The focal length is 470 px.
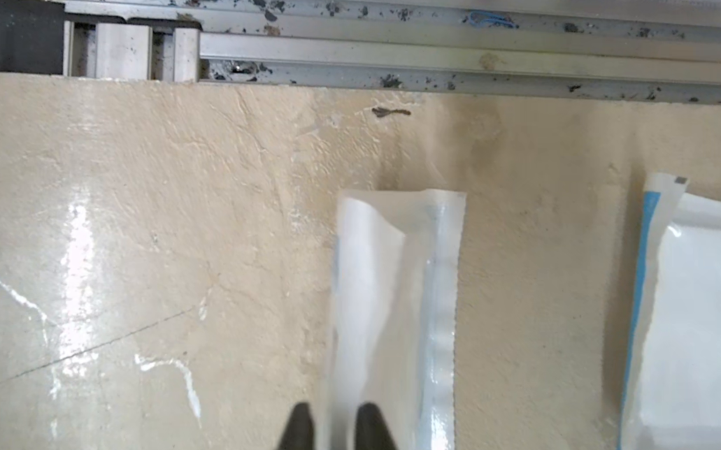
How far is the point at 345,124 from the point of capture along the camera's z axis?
0.177 metres

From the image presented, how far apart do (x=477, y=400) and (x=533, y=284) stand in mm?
47

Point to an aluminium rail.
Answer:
(466,42)

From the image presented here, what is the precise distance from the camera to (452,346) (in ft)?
0.604

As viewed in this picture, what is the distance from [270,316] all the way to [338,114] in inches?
2.92

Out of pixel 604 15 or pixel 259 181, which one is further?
pixel 604 15

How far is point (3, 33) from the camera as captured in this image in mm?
164

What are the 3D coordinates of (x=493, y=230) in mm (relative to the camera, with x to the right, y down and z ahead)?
(52, 1, 190)

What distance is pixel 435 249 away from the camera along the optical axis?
179 mm

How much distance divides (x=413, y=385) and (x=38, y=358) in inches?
5.14

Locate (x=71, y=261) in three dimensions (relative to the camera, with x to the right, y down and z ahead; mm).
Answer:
(-101, 11, 160)

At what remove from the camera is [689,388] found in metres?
0.204

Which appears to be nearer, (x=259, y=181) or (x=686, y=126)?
(x=259, y=181)

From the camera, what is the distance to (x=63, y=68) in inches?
6.64

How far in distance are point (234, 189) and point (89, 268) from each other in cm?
5.6

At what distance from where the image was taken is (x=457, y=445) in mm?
190

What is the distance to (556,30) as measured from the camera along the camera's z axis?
0.811 ft

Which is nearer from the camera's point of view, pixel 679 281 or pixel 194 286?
pixel 194 286
